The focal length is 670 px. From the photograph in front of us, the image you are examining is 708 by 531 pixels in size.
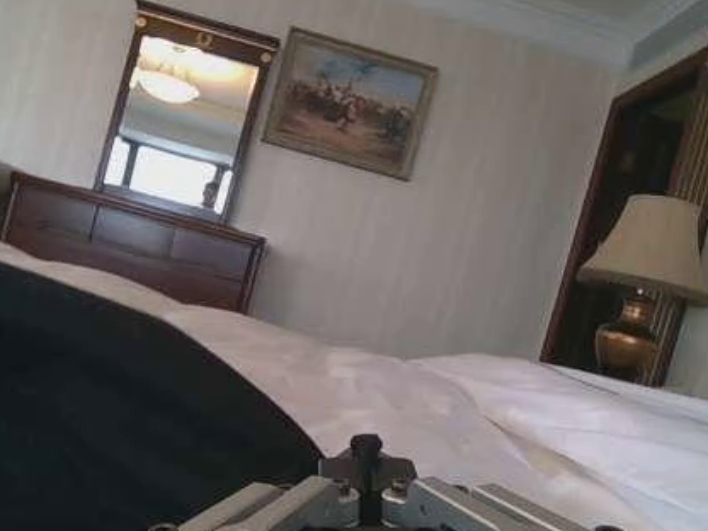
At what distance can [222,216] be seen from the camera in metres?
3.481

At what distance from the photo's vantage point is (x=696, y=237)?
230.6 cm

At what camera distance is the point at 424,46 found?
11.901 feet

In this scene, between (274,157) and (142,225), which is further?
(274,157)

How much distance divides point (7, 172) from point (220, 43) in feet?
4.098

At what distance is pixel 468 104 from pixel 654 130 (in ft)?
3.144

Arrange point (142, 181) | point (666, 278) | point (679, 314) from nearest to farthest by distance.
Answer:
point (666, 278) < point (679, 314) < point (142, 181)

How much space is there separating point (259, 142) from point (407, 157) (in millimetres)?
784

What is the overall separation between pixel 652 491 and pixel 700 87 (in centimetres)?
267.0

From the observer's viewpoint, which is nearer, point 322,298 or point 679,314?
point 679,314

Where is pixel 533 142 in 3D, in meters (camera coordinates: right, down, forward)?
(0.961, -0.658, 3.677)

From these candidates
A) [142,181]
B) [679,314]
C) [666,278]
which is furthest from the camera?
[142,181]

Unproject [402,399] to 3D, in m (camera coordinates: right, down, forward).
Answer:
(0.056, 0.156, 0.771)

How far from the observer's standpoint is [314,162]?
356.2 centimetres

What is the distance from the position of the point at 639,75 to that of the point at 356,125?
144.3 centimetres

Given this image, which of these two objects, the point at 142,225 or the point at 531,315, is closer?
the point at 142,225

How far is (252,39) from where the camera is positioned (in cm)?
347.9

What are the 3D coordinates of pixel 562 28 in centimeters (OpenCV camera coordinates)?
(111.1, -126.5, 369.8)

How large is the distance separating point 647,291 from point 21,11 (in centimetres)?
324.5

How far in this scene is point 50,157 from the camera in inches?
134.81

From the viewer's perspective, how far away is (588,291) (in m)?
3.537

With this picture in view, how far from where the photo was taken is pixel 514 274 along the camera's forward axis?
3.649 metres

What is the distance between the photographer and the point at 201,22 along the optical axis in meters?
3.453
